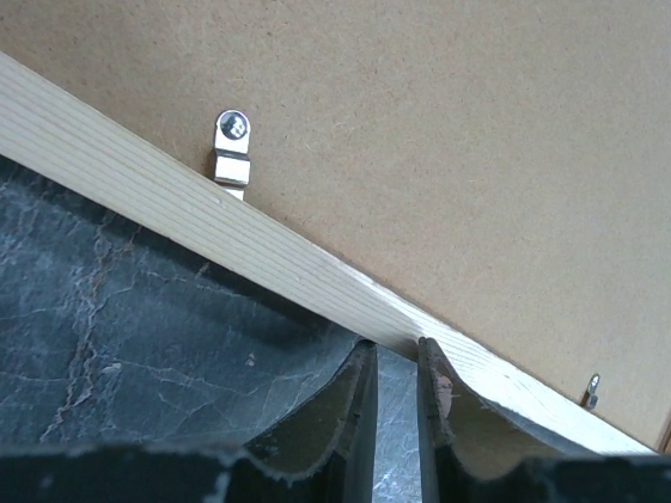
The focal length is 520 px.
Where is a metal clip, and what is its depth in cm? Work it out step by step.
Position in the image: (233, 122)
Endpoints: (232, 110), (232, 194)
Size in pixels = 194 - 110 = 84 px
Physical size ≈ 1.8 cm
Distance = focal length × physical size / size in pixels = 520 × 1.8 / 84 = 11.1 cm
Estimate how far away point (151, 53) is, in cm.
9.9
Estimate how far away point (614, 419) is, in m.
0.264
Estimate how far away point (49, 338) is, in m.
0.109
